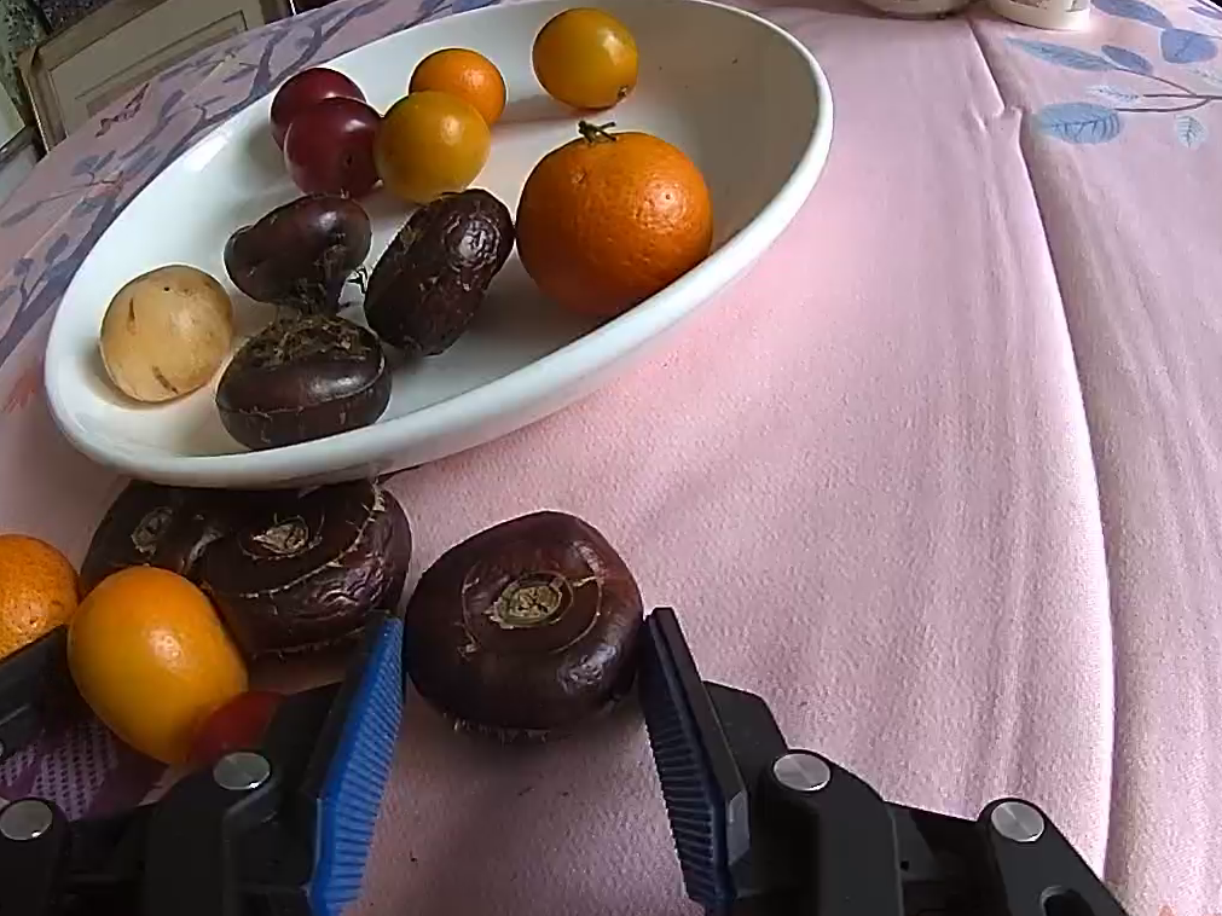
which one is more distant the dark fruit near x=522, y=621 or the small orange fruit near x=6, y=593
a: the small orange fruit
b: the dark fruit
a

I'm curious how wide the dark fruit near x=522, y=621 is.
a: 16.5 cm
b: 3.9 cm
c: 6.3 cm
d: 10.2 cm
b

Please determine how far apart the small orange fruit near x=6, y=593 and the white plate near x=731, y=86 are.
a: 9.6 cm
b: 5.9 cm
c: 15.6 cm
d: 25.4 cm
d

